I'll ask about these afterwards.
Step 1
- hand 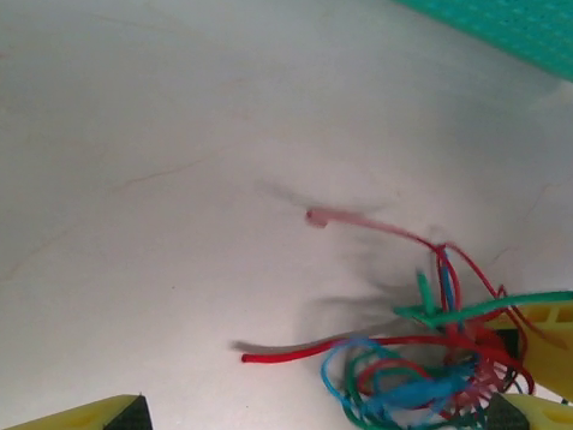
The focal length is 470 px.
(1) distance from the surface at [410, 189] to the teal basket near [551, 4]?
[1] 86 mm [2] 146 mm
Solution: [1]
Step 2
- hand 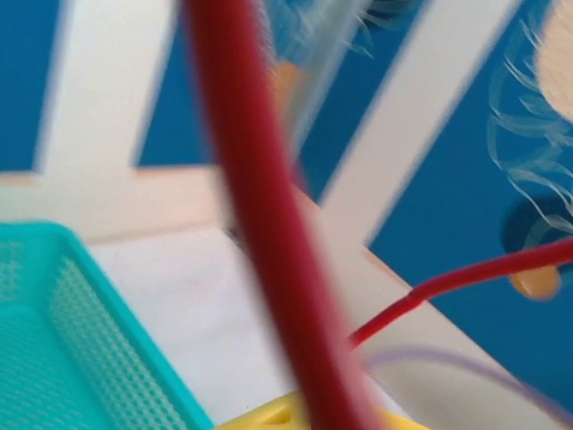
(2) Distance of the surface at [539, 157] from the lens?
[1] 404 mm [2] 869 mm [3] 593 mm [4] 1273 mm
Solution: [3]
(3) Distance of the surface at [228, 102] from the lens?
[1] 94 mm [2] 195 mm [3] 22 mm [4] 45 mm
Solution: [4]
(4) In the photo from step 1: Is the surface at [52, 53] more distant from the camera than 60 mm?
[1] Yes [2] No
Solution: [1]
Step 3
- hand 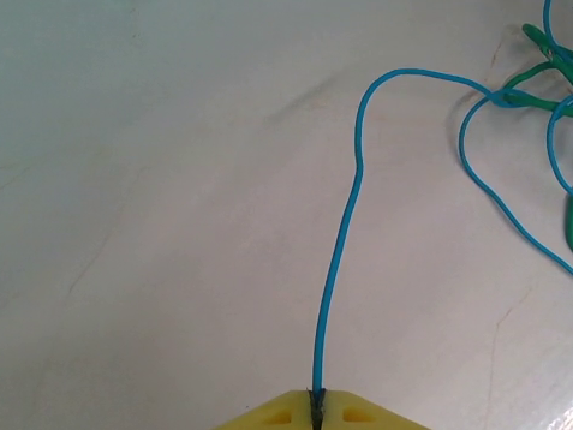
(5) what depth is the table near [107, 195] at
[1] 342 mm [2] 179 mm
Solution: [2]
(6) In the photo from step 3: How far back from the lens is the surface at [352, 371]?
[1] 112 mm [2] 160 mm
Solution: [2]
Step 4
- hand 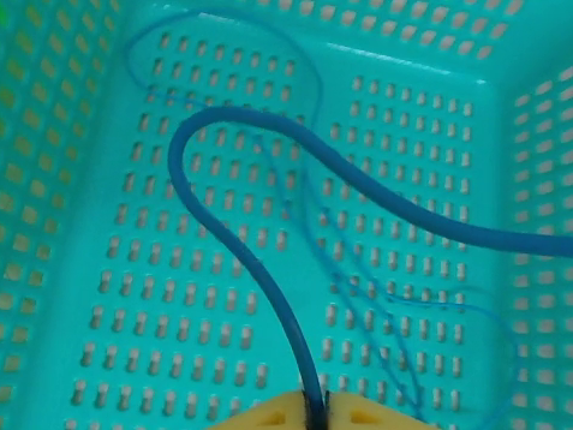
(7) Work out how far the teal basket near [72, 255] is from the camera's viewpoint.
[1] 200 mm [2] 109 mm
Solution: [1]
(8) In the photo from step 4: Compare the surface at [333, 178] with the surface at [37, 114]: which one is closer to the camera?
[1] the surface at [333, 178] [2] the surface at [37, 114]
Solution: [2]
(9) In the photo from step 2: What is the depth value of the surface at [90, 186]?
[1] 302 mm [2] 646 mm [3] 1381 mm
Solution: [2]
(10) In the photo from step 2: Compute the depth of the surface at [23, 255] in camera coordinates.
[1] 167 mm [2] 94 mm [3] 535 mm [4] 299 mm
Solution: [3]
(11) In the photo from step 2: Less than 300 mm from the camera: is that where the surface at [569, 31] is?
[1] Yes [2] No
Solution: [2]
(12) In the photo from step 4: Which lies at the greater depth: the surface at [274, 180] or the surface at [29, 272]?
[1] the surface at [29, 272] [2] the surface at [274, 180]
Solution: [2]
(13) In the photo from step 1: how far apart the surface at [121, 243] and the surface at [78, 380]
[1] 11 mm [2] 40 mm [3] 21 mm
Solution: [2]
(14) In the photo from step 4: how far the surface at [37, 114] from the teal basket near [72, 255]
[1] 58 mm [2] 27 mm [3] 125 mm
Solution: [1]
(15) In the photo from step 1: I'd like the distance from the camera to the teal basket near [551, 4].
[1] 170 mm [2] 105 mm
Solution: [1]
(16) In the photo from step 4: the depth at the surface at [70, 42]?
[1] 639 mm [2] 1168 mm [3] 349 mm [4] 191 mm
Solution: [4]
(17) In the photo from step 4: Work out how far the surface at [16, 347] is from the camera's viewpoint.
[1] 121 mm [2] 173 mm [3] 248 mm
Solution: [2]
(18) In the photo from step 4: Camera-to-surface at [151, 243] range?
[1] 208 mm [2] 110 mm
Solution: [1]
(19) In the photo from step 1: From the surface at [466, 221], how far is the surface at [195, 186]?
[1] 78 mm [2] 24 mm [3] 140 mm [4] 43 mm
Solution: [3]
